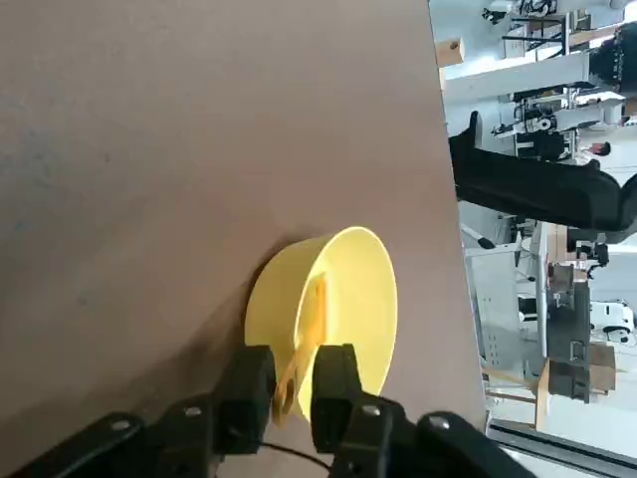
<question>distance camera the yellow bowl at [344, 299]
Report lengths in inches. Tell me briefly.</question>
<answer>Maybe 10.8 inches.</answer>
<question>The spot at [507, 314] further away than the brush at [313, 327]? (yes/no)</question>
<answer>yes</answer>
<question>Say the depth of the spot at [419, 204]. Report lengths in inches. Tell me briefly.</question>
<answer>Roughly 17.3 inches from the viewpoint.</answer>
